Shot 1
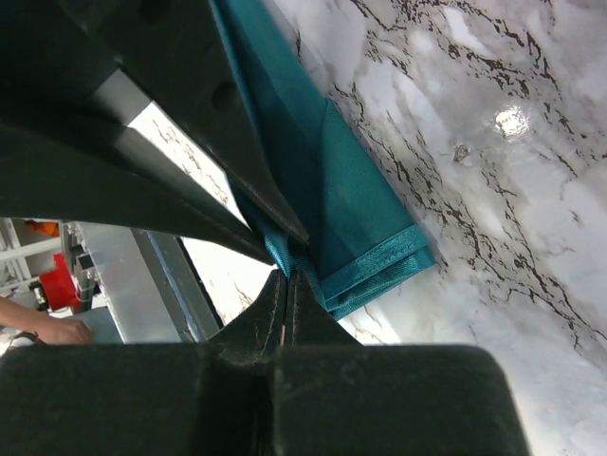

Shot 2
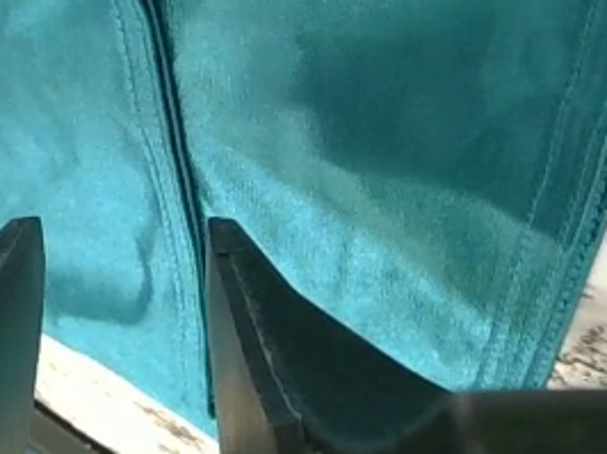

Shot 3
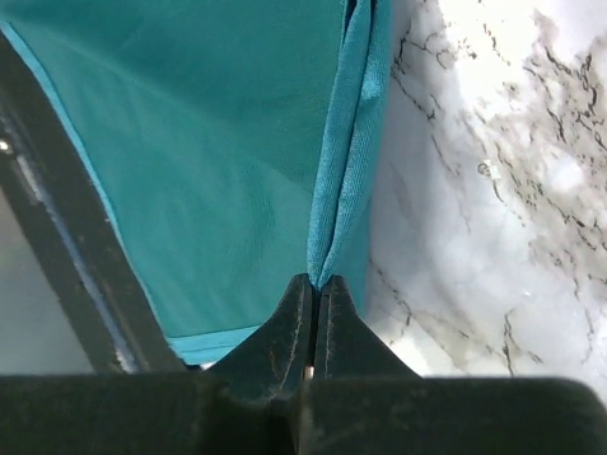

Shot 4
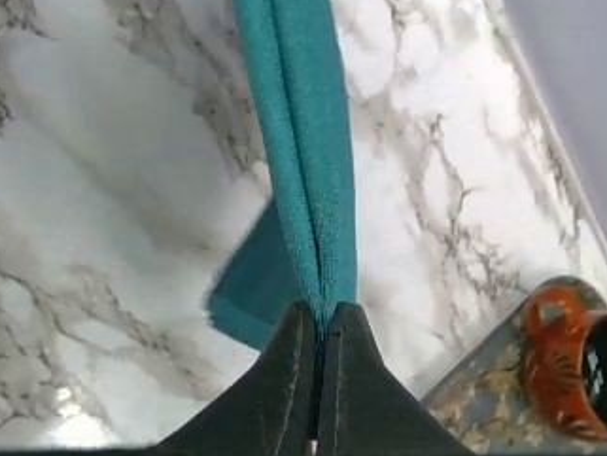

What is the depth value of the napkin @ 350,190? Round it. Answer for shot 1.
Somewhere near 16 centimeters.
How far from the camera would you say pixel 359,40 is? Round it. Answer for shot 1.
15 centimeters or so.
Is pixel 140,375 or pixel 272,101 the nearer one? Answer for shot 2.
Pixel 272,101 is nearer the lens.
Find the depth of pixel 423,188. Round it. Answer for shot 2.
Somewhere near 16 centimeters.
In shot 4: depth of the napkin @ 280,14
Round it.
15 centimeters, roughly.
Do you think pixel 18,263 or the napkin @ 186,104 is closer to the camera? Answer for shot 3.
Looks like the napkin @ 186,104.
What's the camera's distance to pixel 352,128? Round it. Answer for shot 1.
The camera is 16 centimeters from pixel 352,128.
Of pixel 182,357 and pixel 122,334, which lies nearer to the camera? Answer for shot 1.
That's pixel 182,357.
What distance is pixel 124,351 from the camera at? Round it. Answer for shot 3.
About 36 centimeters from the camera.
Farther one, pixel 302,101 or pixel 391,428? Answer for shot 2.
Pixel 302,101 is farther.
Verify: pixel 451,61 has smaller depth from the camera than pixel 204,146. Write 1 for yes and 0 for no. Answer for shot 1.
0
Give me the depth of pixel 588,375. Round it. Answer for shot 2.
17 centimeters, roughly.
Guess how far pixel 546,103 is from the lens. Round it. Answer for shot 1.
Roughly 10 centimeters.
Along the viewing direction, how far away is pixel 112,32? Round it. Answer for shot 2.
That's 17 centimeters.
